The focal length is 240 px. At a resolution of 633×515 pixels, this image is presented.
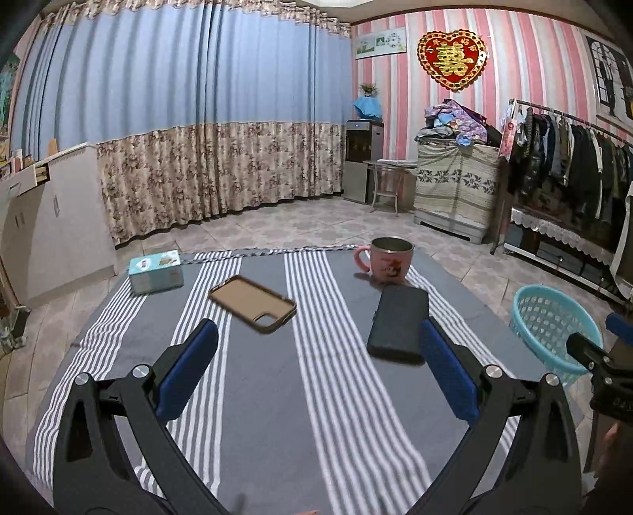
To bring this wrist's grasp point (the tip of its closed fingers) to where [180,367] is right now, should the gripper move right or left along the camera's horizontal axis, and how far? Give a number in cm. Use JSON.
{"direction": "left", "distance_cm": 4.8}

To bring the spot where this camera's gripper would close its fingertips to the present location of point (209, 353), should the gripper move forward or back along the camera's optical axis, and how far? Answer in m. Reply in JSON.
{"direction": "back", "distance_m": 0.037}

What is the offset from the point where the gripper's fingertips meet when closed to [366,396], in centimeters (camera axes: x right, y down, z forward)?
(5.4, 12.0, 9.4)

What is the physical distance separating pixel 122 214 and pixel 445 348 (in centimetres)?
235.4

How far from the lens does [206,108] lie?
5.929 ft

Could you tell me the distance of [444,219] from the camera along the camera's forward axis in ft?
6.57

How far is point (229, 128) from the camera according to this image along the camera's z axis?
2.05 meters

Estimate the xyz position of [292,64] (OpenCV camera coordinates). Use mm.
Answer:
(-273, -2100, 2140)

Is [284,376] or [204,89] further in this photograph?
[204,89]

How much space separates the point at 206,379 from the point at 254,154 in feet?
8.09

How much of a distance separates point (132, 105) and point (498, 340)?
8.279 ft

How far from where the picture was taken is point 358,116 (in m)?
2.78

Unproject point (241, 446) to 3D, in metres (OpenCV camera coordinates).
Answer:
(-0.069, 0.180, 0.166)

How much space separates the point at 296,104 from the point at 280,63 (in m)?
0.54

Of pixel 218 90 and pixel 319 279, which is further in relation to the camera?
pixel 218 90

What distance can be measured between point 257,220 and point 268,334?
2.07 metres

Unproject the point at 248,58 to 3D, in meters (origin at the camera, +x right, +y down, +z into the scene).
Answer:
(-0.687, -1.959, 1.830)

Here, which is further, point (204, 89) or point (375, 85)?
point (375, 85)

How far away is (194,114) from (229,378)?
229.9 cm

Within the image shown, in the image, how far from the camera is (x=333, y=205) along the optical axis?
2.79 meters

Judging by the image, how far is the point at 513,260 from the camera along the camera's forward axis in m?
1.55

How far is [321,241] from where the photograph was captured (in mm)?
1817

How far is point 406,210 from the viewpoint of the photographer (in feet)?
8.60

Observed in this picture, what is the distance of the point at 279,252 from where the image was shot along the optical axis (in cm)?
52.9

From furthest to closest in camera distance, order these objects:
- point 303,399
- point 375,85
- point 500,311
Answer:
point 375,85, point 500,311, point 303,399

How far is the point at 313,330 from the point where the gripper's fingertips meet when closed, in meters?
0.21

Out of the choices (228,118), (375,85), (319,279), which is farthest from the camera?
(375,85)
